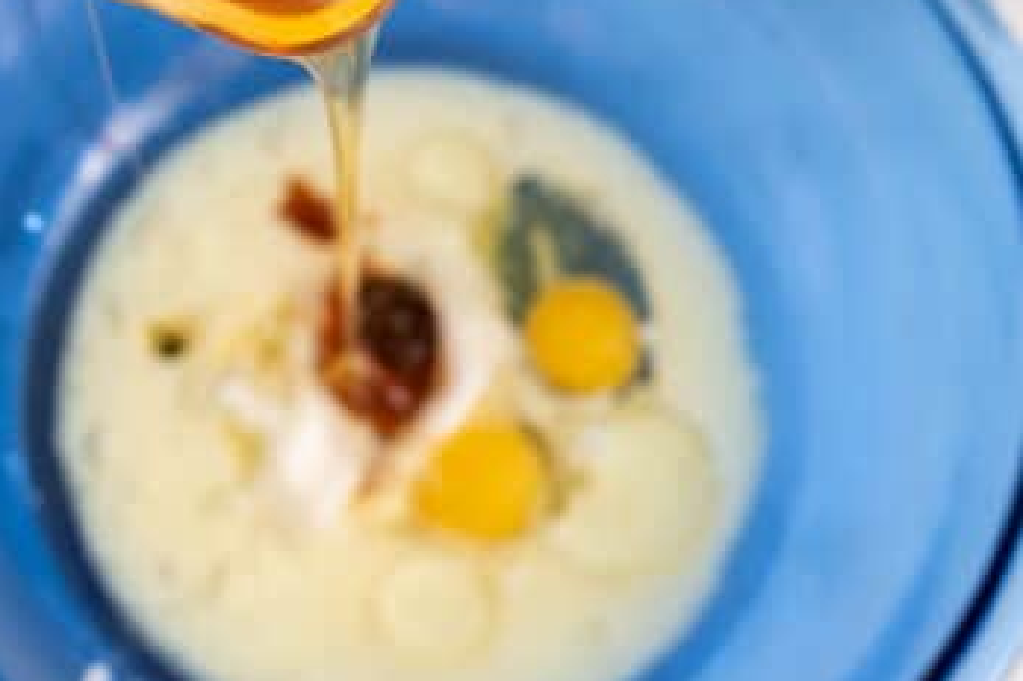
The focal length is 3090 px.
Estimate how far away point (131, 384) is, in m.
0.812
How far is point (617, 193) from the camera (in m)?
0.846
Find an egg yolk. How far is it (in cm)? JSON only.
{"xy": [482, 482], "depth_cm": 80.4}
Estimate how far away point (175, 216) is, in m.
0.833
